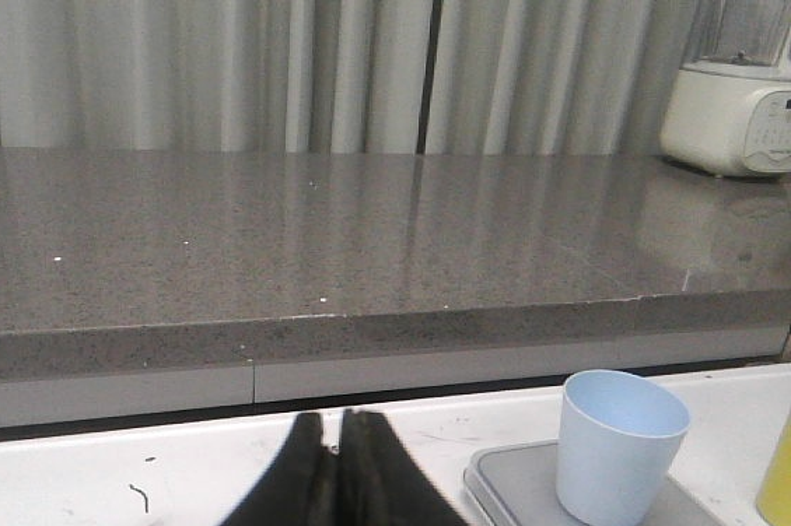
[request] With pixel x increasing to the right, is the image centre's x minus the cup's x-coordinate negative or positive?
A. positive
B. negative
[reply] B
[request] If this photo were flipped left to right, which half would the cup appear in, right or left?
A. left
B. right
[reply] A
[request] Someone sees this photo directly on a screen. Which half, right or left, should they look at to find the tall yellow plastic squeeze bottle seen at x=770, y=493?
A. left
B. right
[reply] B
